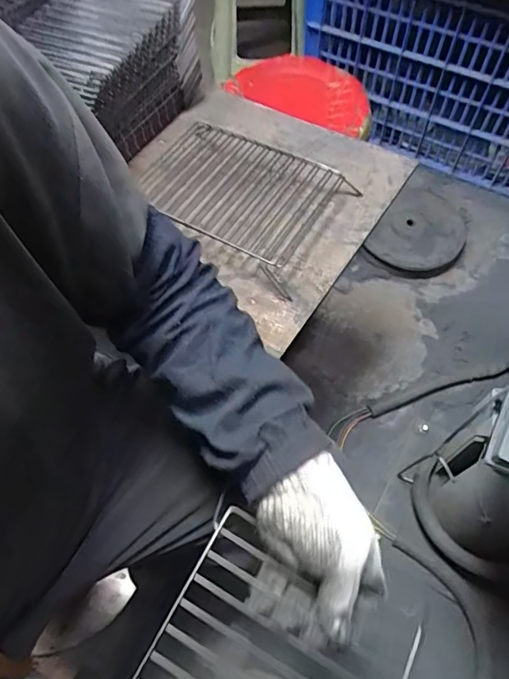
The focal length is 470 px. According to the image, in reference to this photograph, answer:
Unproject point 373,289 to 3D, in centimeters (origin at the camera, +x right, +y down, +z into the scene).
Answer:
(30.6, -12.7, 120.8)

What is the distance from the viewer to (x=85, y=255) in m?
0.31

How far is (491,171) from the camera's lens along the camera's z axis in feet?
4.70

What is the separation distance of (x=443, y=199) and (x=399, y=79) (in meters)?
0.35

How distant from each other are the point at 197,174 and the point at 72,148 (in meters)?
0.47

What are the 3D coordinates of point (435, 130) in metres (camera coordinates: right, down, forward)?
(0.543, -0.626, 1.409)

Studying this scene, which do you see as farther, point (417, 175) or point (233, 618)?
point (417, 175)

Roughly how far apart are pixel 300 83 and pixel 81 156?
3.171 feet

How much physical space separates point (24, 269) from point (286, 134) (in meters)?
0.61

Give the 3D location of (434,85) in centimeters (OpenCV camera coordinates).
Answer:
(49.3, -69.6, 129.2)

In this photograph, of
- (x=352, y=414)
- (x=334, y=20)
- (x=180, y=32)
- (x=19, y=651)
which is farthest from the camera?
(x=334, y=20)

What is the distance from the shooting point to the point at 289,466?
0.36 m

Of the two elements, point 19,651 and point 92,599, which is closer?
point 19,651

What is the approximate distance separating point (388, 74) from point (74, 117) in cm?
124.0

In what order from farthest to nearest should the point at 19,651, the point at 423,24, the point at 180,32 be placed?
the point at 423,24 > the point at 180,32 > the point at 19,651

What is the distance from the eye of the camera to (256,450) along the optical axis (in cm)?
36.2

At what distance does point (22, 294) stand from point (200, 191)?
0.48m

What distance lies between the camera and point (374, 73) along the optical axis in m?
1.31

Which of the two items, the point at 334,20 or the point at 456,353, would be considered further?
the point at 334,20

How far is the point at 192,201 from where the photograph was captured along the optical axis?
68.6 cm

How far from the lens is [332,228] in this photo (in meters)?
0.65

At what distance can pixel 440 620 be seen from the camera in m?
0.85

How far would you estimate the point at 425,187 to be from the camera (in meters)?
1.34
